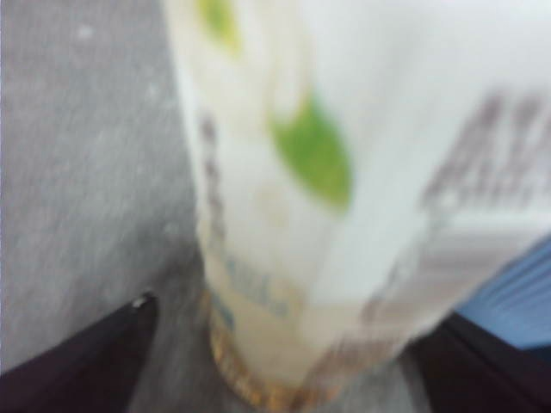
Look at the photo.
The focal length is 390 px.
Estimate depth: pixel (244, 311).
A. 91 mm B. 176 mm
A
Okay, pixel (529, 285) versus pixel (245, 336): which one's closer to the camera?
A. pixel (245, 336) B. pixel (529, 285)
A
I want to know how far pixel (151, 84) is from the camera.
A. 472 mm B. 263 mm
B
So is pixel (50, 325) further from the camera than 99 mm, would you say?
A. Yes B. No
A
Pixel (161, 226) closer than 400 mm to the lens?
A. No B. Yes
B
